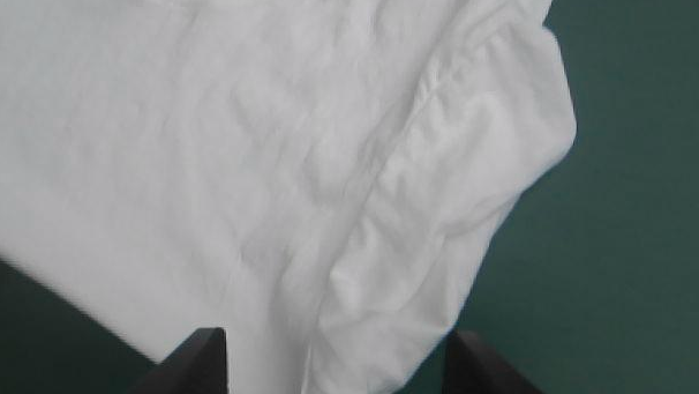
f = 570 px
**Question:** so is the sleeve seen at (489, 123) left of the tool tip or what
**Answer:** no

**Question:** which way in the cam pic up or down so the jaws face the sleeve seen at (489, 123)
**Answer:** up

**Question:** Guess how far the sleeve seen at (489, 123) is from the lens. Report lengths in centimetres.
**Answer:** 25.5

